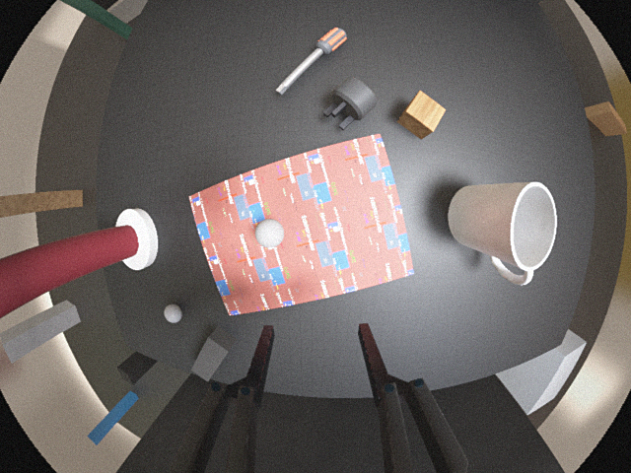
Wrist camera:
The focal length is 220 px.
Q1. i need the depth for the book @ <318, 221>
A1. 204 mm

Q2. Which is closer: the charger @ <351, 101>, the mug @ <493, 225>?
A2. the mug

Q3. The ball @ <269, 233>: less than 95 mm from camera? Return a boolean.
A3. false

Q4. I'd like the distance from the camera to the block @ <421, 115>.
A4. 172 mm

Q5. Which is closest to the camera between the surface at <135, 90> and the screwdriver @ <320, 49>?
A5. the screwdriver @ <320, 49>

Q6. Depth reading at the surface at <229, 216>?
A6. 210 mm

Q7. Distance, the screwdriver @ <320, 49> to the book @ <318, 221>?
A7. 198 mm

